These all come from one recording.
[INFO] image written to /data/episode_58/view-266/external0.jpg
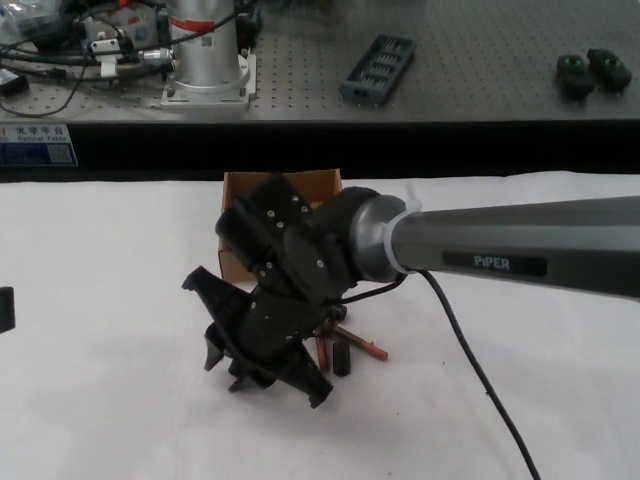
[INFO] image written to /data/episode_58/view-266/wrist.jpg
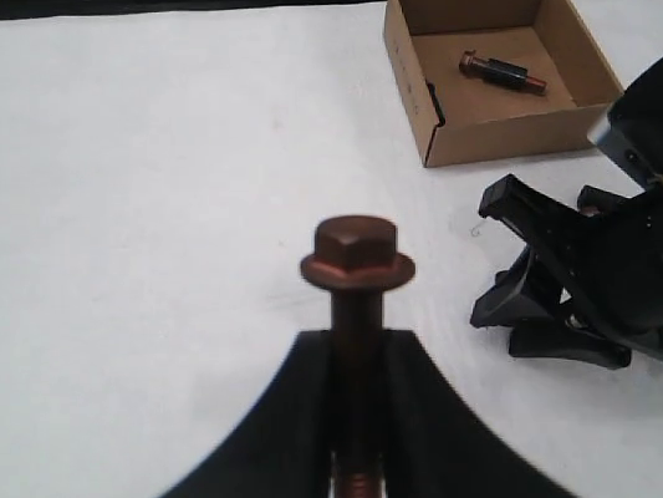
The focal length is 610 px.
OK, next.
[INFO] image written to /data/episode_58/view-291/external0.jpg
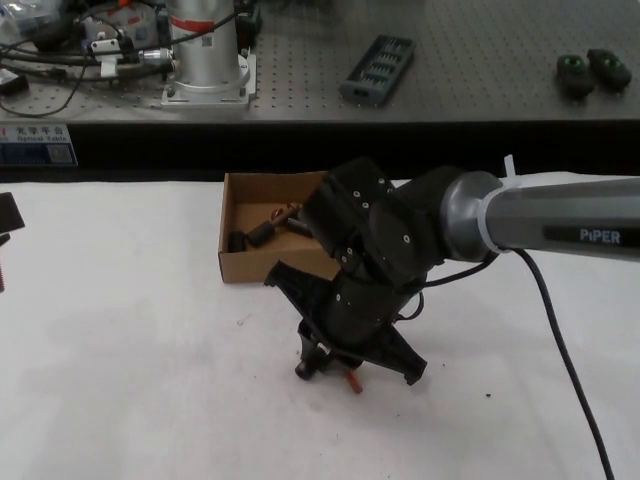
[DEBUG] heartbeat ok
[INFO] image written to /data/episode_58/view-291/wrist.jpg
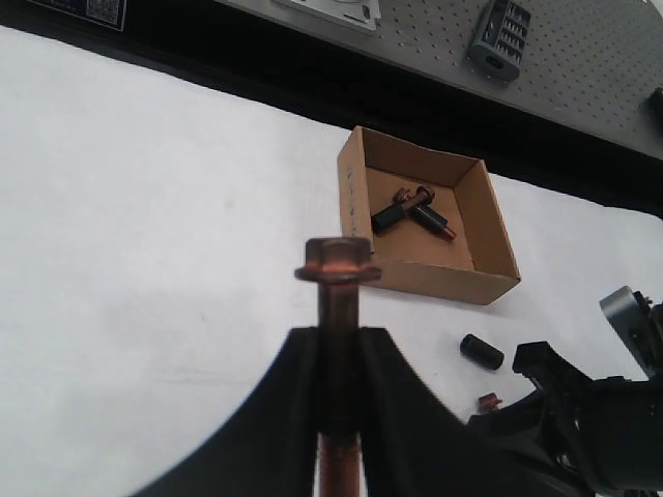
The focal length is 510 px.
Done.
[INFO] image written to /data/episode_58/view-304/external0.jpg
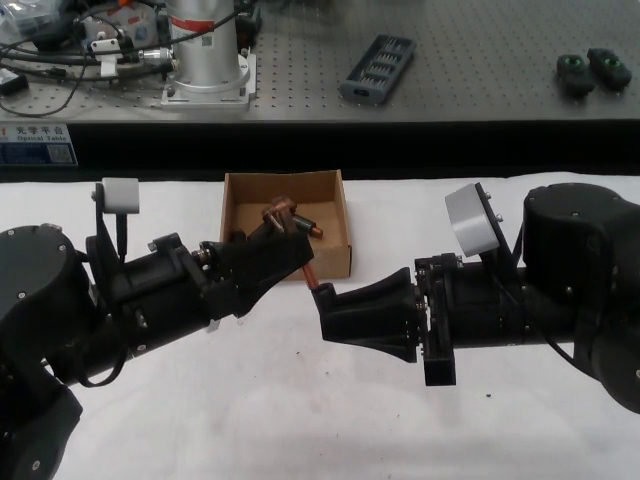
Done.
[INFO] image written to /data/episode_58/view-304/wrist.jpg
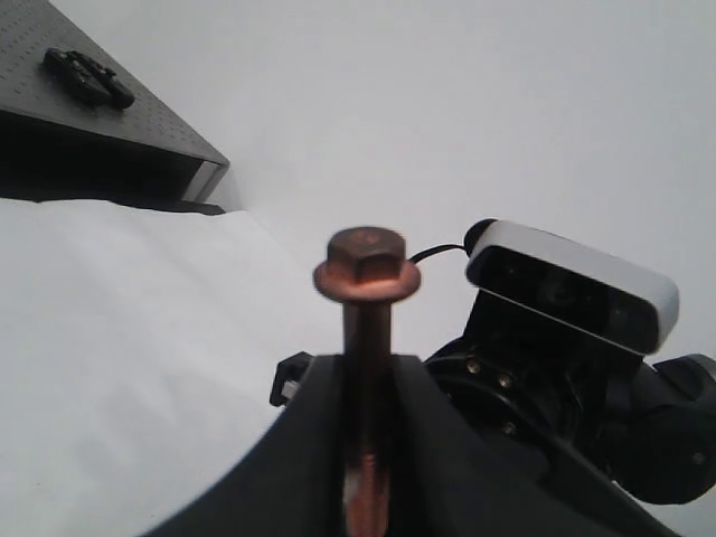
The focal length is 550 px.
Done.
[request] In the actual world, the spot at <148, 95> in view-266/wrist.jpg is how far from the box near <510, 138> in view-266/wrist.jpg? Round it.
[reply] 28 centimetres
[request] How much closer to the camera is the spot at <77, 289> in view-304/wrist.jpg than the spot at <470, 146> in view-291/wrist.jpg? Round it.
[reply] 21 centimetres
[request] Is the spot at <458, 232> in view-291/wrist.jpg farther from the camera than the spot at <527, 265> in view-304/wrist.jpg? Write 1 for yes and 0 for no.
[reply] 1
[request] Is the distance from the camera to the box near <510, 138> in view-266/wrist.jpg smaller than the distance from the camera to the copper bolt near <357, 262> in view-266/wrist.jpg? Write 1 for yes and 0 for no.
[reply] 0
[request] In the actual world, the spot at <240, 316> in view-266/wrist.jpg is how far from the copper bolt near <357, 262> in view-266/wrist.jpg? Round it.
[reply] 30 centimetres
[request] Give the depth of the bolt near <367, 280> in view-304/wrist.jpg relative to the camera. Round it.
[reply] 9 centimetres
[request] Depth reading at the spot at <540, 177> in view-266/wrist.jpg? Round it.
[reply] 46 centimetres
